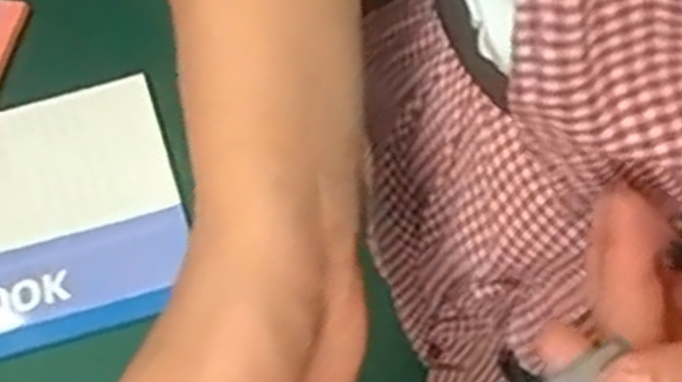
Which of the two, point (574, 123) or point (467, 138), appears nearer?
point (574, 123)

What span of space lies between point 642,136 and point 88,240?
1.250 ft

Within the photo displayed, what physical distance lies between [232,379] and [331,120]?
90 mm

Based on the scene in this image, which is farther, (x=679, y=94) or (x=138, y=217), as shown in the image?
(x=138, y=217)

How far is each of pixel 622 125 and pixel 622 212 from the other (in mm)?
30

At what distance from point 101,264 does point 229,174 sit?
0.935 feet

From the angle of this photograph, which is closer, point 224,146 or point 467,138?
point 224,146

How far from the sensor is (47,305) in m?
0.546

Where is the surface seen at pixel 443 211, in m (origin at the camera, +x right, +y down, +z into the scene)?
(0.041, 0.008, 0.417)

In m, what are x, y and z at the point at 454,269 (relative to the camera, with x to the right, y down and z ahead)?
(0.045, 0.031, 0.415)

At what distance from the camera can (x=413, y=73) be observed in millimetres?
425

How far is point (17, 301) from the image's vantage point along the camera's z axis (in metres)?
0.545

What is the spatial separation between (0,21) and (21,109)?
5.7 cm

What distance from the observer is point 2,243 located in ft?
1.824

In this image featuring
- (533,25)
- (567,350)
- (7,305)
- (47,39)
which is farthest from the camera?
(47,39)

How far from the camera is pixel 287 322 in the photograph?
0.930 ft

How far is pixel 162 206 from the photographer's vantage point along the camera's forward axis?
57.0cm

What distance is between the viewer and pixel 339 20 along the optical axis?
332 mm

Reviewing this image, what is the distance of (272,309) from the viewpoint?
0.924 ft

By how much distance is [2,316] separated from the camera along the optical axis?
0.542 meters

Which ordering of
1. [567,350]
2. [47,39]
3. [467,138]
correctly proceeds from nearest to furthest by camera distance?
[567,350], [467,138], [47,39]

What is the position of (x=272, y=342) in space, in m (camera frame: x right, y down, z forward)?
(-0.018, 0.041, 0.279)

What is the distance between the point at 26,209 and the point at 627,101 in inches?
15.85
